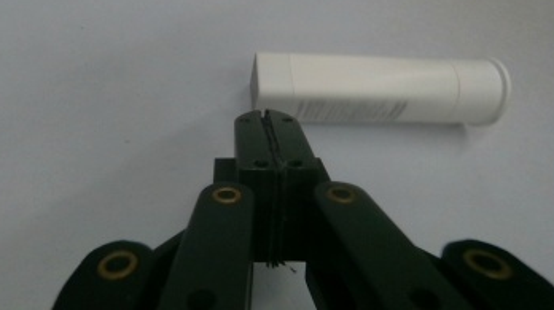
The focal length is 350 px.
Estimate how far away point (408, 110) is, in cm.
13.1
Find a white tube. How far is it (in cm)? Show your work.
Location: (379, 89)
Opposite edges: (378, 122), (380, 57)
Apparent size = √((380 − 378)² + (122 − 57)²) = 65 px
Real size ≈ 2.5 cm
Distance from the camera = focal length × real size / apparent size = 350 × 2.5 / 65 = 13.5 cm
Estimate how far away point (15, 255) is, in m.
0.10
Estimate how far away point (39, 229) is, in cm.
10.6
